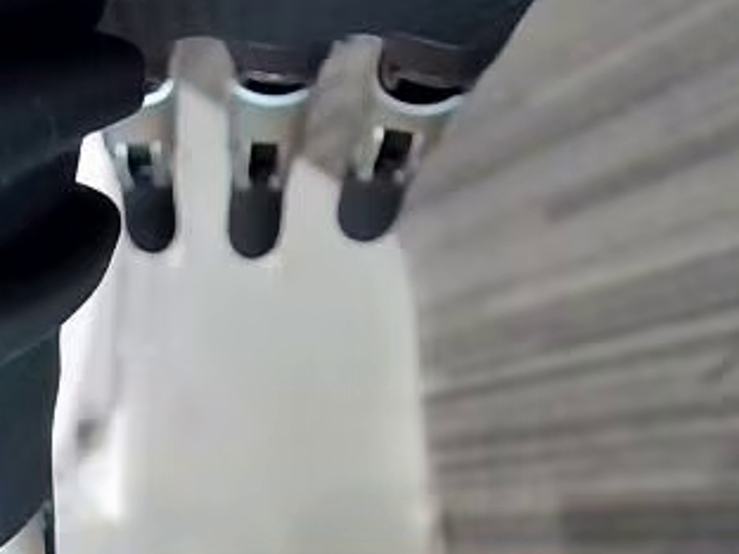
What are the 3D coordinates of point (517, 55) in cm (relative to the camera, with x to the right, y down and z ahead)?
(13.7, -21.1, 74.6)

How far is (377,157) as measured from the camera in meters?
0.168

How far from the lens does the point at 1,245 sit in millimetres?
60

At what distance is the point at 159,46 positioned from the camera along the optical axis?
0.095m

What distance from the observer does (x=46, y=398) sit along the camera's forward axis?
0.077m

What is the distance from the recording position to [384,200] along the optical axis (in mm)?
186

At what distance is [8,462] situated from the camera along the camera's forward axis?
0.074 metres

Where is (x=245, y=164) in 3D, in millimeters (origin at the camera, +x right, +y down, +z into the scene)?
(-30, -27, 170)

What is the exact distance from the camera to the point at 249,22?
9.5 centimetres

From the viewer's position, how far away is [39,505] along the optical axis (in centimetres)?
8.1

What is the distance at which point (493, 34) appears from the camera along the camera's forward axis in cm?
10.8

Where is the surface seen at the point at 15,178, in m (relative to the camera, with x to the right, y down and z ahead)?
(-0.029, -0.008, 0.056)
